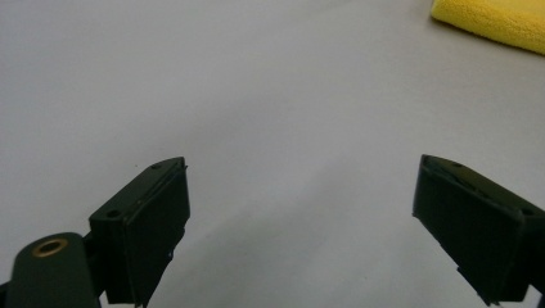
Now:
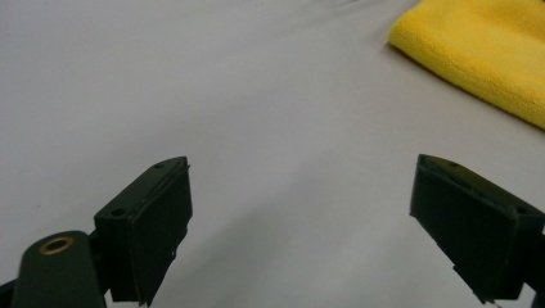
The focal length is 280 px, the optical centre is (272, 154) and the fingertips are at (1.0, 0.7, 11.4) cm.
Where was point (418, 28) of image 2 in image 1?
[467, 1]
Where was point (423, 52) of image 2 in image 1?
[476, 21]
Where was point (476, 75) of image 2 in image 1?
[540, 31]
